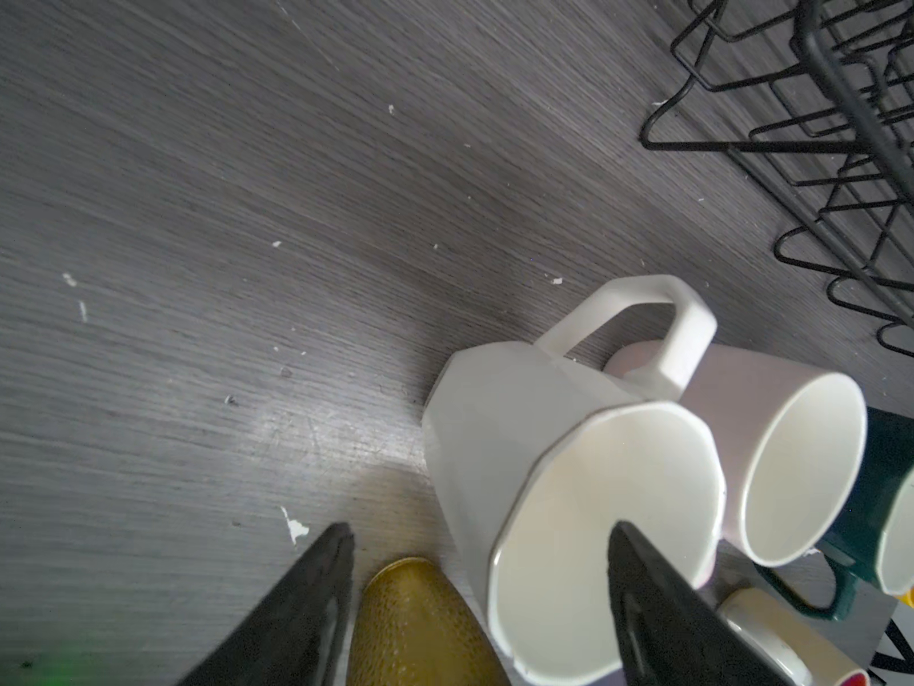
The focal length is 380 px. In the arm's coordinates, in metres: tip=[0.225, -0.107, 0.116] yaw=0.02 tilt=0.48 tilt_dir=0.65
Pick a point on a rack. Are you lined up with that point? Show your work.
Rack: at (872, 144)
Spot straight below the gripper: (389, 397)
Gap right in the picture: about 0.125 m
Gap up in the picture: about 0.097 m
Picture right, in the arm's axes = (cos(yaw), sin(yaw)) = (cos(0.02), sin(0.02)) = (1.000, 0.020)
Picture up, in the arm's axes = (-sin(yaw), cos(yaw)) = (-0.020, 1.000)
Move = gap right * picture right + gap up * picture up = 0.125 * (1.000, 0.020) + 0.097 * (-0.020, 1.000) = (0.123, 0.100) m
Goal = tip + move = (0.225, -0.107) + (0.123, 0.100) = (0.348, -0.007) m
Length of the move = sqrt(0.123^2 + 0.100^2) = 0.159 m
Lined up (within 0.02 m)? 0.159 >= 0.02, so no
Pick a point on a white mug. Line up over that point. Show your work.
White mug: at (780, 410)
Spot straight below the gripper: (389, 397)
Gap right in the picture: about 0.124 m
Gap up in the picture: about 0.013 m, ignoring height (the point only appears below the landing spot because of the viewpoint)
Picture right, in the arm's axes = (cos(yaw), sin(yaw)) = (cos(0.02), sin(0.02)) = (1.000, 0.020)
Picture up, in the arm's axes = (-sin(yaw), cos(yaw)) = (-0.020, 1.000)
Move = gap right * picture right + gap up * picture up = 0.124 * (1.000, 0.020) + 0.013 * (-0.020, 1.000) = (0.124, 0.015) m
Goal = tip + move = (0.225, -0.107) + (0.124, 0.015) = (0.349, -0.092) m
Length of the move = sqrt(0.124^2 + 0.015^2) = 0.125 m
Lined up before moving (within 0.02 m)? 0.125 >= 0.02, so no
